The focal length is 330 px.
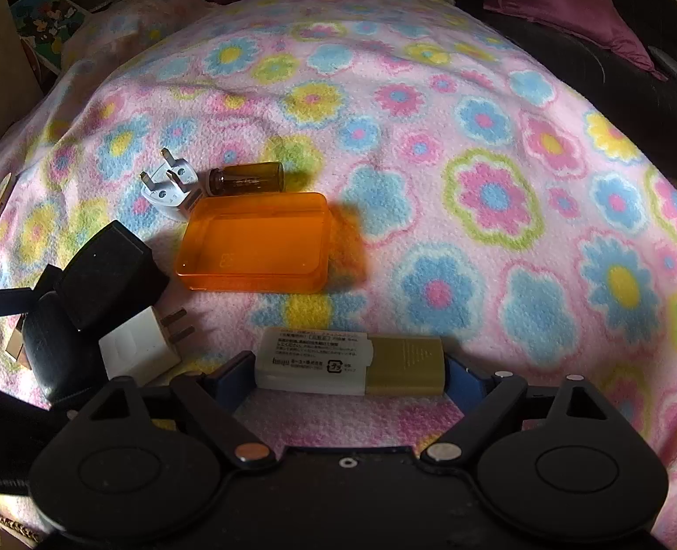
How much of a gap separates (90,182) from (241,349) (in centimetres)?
21.4

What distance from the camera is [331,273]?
0.181 metres

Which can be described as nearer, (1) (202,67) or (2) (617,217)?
(2) (617,217)

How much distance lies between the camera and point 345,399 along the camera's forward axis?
0.410 ft

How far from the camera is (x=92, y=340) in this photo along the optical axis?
0.136 m

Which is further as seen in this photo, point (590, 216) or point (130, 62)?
point (130, 62)

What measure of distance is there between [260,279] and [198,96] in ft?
0.643

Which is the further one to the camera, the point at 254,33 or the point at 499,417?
the point at 254,33

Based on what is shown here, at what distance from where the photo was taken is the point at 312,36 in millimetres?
297

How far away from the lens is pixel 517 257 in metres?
0.165

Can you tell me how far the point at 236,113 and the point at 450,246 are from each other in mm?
194

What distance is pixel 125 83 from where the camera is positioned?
260mm

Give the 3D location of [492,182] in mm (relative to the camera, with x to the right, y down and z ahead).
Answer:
(101, -61, 193)

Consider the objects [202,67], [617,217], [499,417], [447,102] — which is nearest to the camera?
[499,417]

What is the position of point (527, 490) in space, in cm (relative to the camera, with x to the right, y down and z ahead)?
(3.2, 3.7, 4.0)

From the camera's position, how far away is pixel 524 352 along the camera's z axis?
0.138 m

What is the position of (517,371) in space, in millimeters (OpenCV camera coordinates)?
(84, 45, 133)

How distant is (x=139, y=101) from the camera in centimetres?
24.2

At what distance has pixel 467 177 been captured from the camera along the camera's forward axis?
19.6 centimetres

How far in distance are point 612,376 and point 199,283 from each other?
9.04 inches

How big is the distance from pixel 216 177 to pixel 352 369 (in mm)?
152

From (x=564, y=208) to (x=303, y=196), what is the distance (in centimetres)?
17.1

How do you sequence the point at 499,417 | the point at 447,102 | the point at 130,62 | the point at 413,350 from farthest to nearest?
the point at 130,62 > the point at 447,102 > the point at 413,350 > the point at 499,417
